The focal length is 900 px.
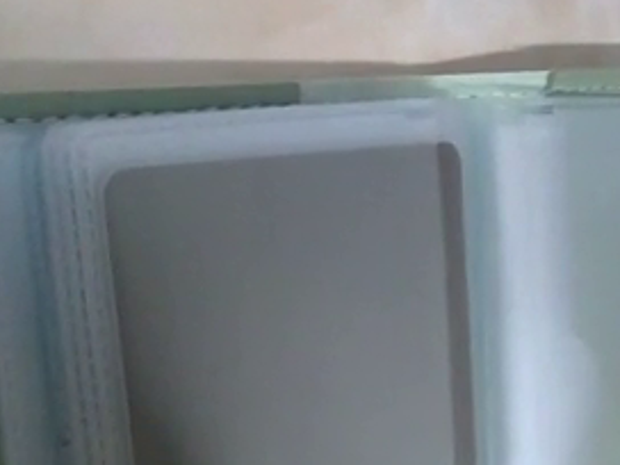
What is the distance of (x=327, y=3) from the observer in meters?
0.127

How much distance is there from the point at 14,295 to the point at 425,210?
5.6 cm

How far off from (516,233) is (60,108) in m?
0.068

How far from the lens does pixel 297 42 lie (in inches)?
4.88

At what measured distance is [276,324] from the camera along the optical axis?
109 mm

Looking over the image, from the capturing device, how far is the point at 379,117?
4.67 inches

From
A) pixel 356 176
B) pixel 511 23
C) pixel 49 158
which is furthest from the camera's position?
pixel 511 23

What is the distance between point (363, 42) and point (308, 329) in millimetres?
44

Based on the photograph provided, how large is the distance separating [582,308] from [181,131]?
0.075 metres

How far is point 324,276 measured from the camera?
113 millimetres

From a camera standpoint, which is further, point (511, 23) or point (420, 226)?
point (511, 23)

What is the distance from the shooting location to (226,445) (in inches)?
4.12

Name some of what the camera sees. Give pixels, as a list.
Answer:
- stacked clear sleeves [44, 361]

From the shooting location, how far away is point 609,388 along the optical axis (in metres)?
0.149

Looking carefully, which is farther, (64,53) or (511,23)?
(511,23)

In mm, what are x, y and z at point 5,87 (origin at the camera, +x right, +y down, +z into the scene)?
(-34, -16, 102)

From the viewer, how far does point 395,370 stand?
0.120 metres

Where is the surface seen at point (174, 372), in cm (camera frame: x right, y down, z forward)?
(-1.5, 1.6, 10.1)
